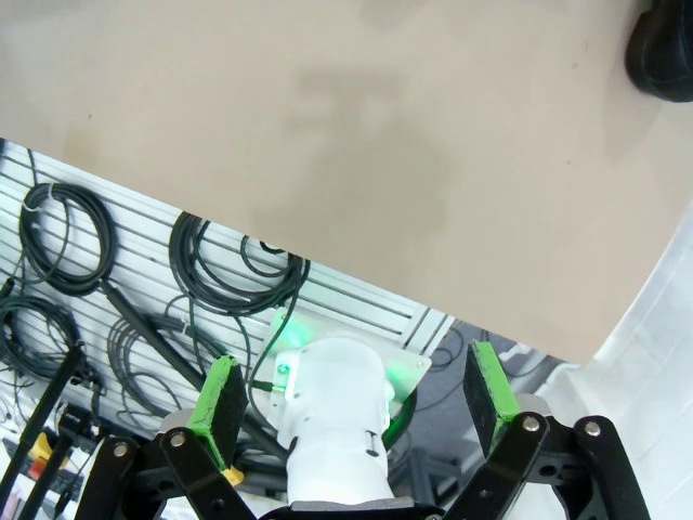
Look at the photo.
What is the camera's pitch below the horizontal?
around 66°
